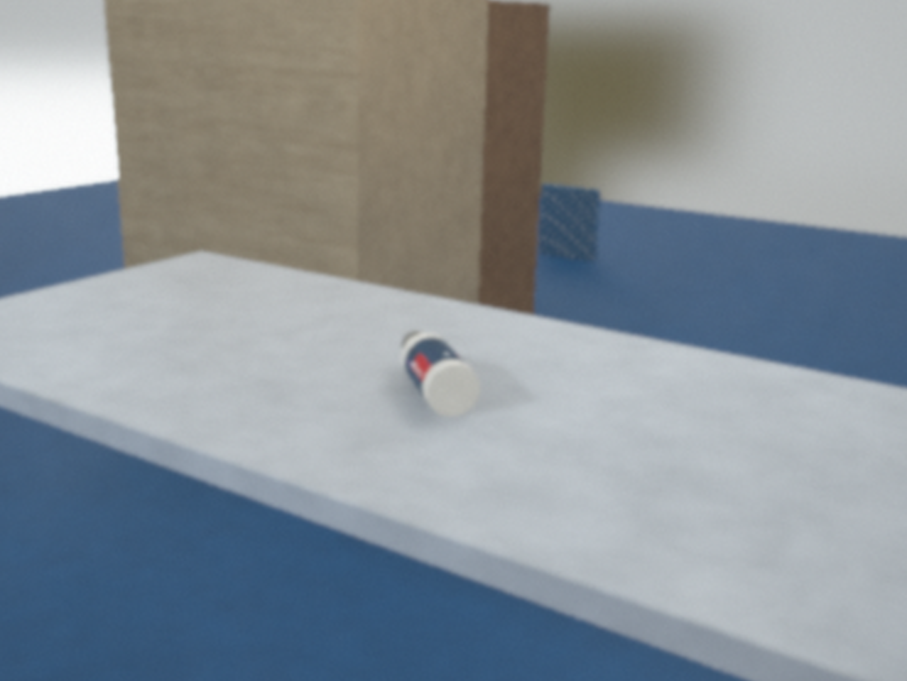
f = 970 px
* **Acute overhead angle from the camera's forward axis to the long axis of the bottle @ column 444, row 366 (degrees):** 17
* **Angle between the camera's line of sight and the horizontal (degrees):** 18
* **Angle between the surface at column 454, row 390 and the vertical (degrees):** 0
